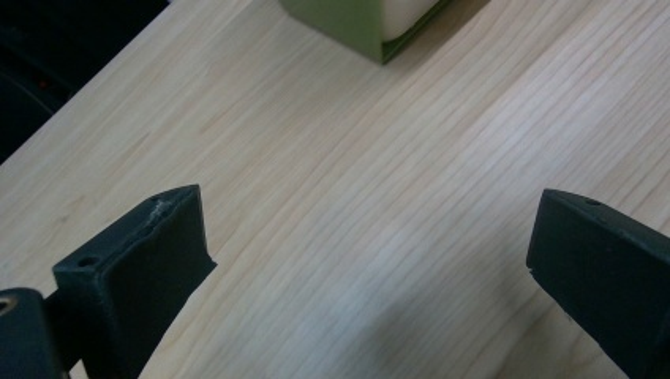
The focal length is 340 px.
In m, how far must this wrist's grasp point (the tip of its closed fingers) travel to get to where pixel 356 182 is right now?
0.045

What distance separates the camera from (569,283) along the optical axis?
7.7cm

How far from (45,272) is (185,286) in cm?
23.7

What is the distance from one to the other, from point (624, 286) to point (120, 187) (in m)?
0.282

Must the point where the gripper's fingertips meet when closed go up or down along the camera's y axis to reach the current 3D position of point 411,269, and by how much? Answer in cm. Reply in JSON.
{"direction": "down", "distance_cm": 2.2}

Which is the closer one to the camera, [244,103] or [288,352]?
[288,352]

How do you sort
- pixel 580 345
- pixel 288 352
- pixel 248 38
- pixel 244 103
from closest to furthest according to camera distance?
pixel 580 345 < pixel 288 352 < pixel 244 103 < pixel 248 38

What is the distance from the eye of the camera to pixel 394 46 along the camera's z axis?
17.5cm

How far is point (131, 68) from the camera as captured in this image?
348mm

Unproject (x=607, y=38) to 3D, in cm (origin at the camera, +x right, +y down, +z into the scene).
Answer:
(10.8, -6.0, 13.5)

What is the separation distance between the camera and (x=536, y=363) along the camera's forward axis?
3.87 inches

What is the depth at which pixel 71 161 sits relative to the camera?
308 mm

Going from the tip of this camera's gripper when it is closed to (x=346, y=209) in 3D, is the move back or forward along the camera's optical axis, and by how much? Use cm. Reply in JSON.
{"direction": "forward", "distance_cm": 3.9}

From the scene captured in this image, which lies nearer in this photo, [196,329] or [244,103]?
[196,329]

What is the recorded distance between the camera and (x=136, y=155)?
0.851 feet

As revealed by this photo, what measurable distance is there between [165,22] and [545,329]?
0.424 metres

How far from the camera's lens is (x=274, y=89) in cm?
21.9

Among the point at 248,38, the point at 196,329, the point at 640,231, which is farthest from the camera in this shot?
the point at 248,38

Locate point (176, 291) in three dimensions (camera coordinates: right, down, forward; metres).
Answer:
(-0.036, 0.023, 0.077)

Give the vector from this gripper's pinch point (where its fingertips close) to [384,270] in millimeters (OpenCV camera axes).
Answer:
(9, 24, 18)

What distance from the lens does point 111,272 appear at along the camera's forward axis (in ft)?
0.193

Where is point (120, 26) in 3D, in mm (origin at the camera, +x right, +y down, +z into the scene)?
(-1069, -818, 1697)

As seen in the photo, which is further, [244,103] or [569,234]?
[244,103]

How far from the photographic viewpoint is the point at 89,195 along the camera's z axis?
10.44 inches

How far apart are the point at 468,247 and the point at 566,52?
0.093m

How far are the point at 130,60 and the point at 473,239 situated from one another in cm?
38.9

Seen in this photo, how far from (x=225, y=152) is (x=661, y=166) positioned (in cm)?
20.1
